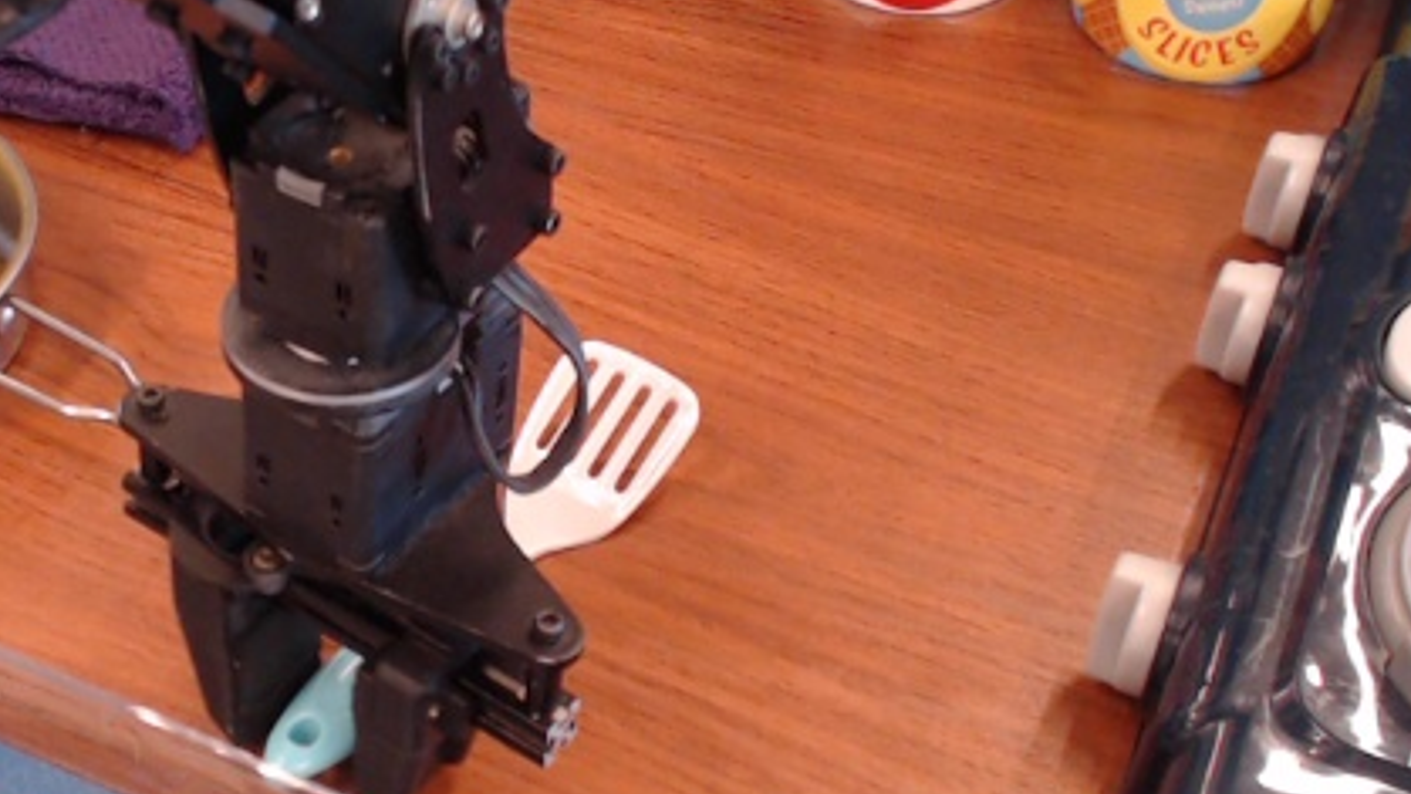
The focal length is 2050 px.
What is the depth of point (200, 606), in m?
0.39
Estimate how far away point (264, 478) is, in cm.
35.6
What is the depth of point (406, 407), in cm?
33.0
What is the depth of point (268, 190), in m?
0.32
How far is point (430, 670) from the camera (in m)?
0.36
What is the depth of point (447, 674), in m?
0.36
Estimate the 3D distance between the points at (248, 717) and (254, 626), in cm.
2.4
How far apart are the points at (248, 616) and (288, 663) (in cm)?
2.7
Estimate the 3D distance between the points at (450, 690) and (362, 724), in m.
0.02
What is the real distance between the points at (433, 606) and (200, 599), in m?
0.06
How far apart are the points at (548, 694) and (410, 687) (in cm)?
2.4
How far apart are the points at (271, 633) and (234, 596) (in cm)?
2.4
